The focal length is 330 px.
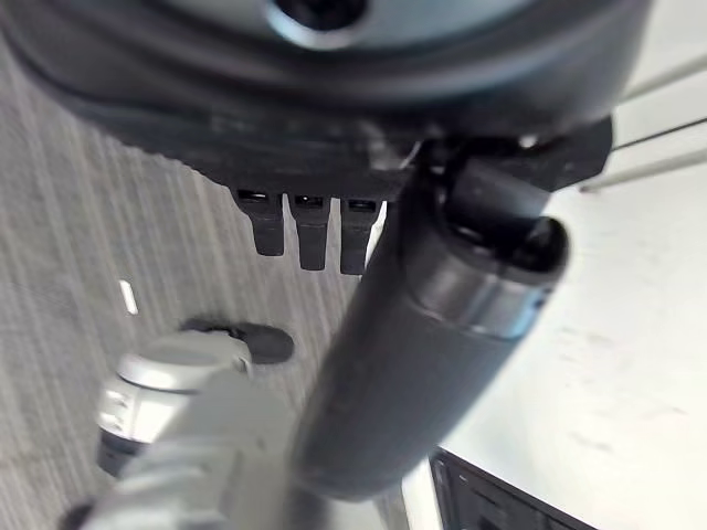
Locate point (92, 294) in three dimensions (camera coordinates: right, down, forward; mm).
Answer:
(-429, 28, 523)

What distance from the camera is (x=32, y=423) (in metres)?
0.477

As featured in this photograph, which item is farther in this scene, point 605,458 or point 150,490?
point 605,458

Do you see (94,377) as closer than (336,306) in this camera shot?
Yes

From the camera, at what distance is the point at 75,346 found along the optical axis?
0.508 m

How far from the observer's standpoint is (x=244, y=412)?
0.699 feet

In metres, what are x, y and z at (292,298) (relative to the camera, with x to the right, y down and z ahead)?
(-0.148, 0.043, 0.660)

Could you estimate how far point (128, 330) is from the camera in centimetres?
54.0

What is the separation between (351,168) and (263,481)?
0.534ft

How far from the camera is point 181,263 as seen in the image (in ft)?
1.904

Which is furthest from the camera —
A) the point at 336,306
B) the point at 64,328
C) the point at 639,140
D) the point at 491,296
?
the point at 336,306

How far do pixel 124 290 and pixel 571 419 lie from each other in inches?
26.51

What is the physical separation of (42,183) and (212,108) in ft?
2.178

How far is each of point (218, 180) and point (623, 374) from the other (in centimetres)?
41.4

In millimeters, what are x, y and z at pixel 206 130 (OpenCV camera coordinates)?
(-25, -23, 52)

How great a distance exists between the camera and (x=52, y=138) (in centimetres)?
51.1

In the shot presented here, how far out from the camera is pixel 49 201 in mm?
506

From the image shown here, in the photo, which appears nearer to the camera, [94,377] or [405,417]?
[405,417]

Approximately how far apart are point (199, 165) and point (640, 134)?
0.354 m

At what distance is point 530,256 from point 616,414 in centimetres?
41.6

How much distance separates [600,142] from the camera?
2.08 inches

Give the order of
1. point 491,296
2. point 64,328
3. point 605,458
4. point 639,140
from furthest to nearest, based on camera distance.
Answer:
point 64,328 → point 605,458 → point 639,140 → point 491,296

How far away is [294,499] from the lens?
132 millimetres
